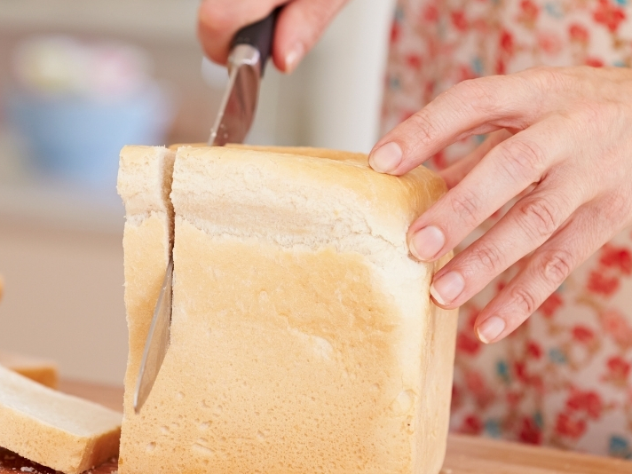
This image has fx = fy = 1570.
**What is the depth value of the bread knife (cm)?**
~63.8 centimeters

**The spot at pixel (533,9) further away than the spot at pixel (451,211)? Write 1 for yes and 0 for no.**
1

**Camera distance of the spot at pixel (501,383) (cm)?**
~79.6 centimeters

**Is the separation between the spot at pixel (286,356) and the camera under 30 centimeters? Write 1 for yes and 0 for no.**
0

